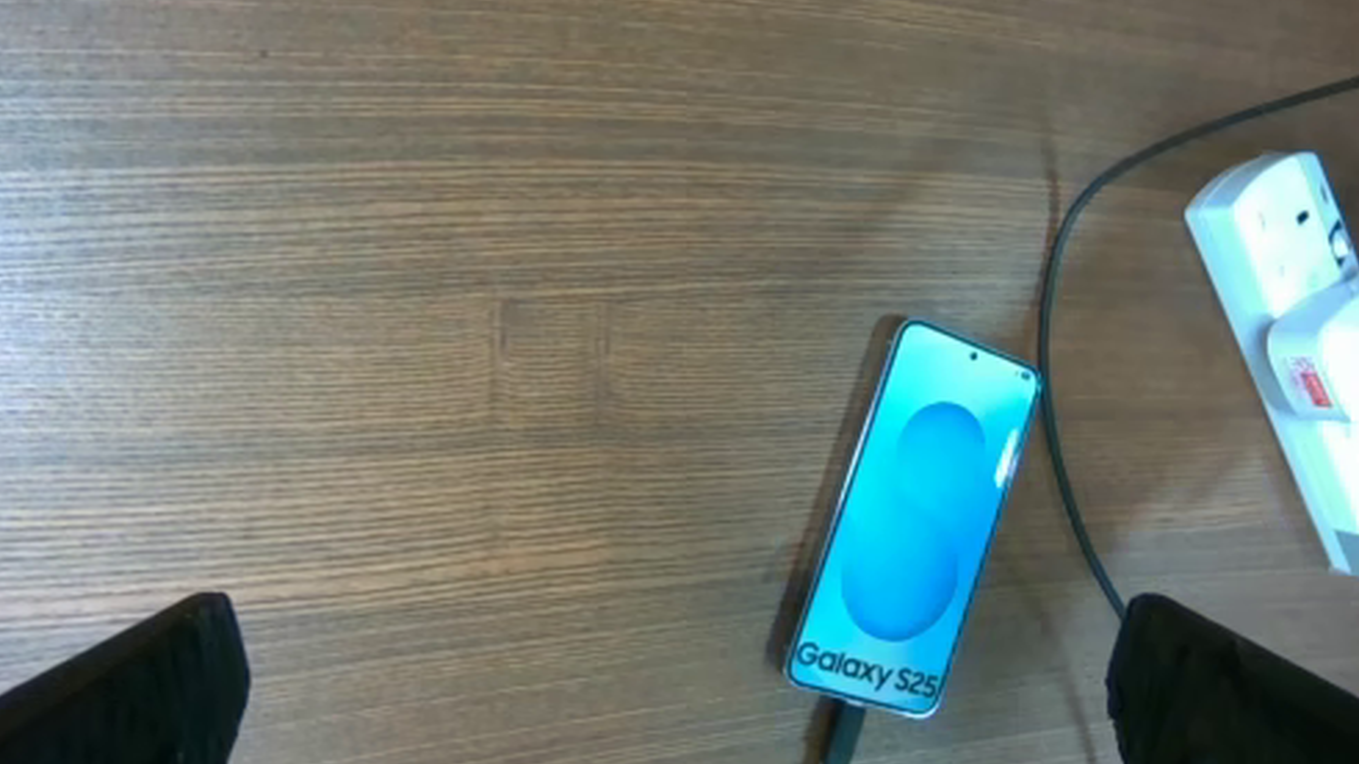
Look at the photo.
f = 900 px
**Question:** Sweeping your gaze up the frame from its lower edge, which would you notice first, the phone near (947, 422) or the socket near (1269, 222)?
**Answer:** the phone

**Question:** Trimming the picture from its left side, which would disappear sooner: the phone near (947, 422) or the socket near (1269, 222)?
**Answer:** the phone

**Question:** When a scanner sweeps this picture from top to bottom, does it reach the socket near (1269, 222) earlier than the phone near (947, 422)?
**Answer:** yes

